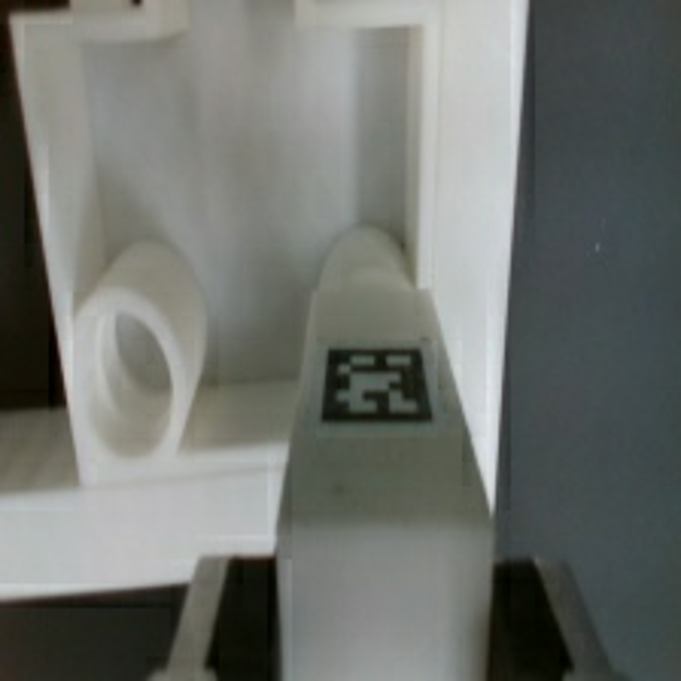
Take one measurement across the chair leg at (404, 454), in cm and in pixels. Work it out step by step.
Real size ≈ 2.9 cm
Opposite edges: (290, 454), (472, 454)
Size in the image = 472 - 290 = 182 px
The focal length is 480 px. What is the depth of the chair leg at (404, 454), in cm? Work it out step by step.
Depth = focal length × real size / size in the image = 480 × 2.9 / 182 = 7.6 cm
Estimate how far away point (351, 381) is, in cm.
8.7
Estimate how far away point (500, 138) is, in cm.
12.4
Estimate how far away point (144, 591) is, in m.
0.187
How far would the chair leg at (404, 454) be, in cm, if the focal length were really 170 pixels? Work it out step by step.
Depth = focal length × real size / size in the image = 170 × 2.9 / 182 = 2.7 cm
